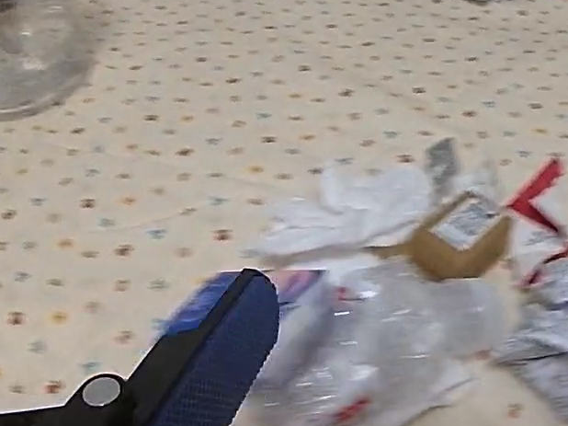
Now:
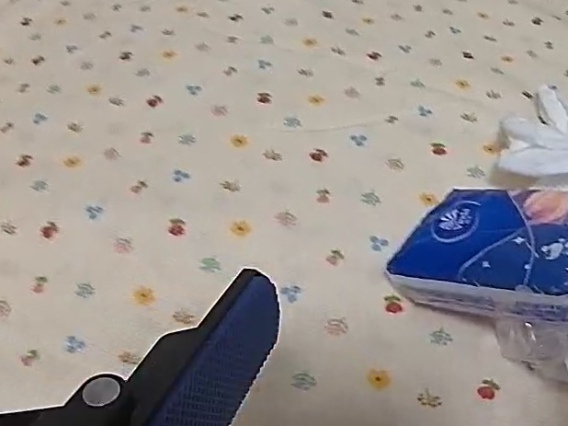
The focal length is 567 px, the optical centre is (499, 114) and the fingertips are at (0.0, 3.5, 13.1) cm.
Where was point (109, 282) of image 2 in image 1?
out of view
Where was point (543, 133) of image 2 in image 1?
[302, 213]
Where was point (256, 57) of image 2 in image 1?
[88, 166]
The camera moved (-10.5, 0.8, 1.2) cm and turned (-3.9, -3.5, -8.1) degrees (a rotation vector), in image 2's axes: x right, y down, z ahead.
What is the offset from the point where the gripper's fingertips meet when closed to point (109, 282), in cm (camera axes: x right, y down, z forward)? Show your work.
In image 1: out of view, so can't triangulate
Estimated depth: about 16.1 cm
Right of the camera: about -14.0 cm
Down from the camera: about 6.0 cm
Offset = (right, down, depth) - fingertips = (-14.0, 6.0, 16.1) - (0.0, 3.5, 13.1) = (-14.0, 2.5, 3.0) cm
Between the fingers? no
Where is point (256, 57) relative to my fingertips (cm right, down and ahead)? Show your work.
In image 1: (88, 166)
Lens distortion: too large to triangulate
Estimated depth: about 28.2 cm
Right of the camera: about -12.9 cm
Down from the camera: about -3.0 cm
Offset = (right, down, depth) - fingertips = (-12.9, -3.0, 28.2) - (0.0, 3.5, 13.1) = (-12.9, -6.5, 15.1) cm
Between the fingers? no
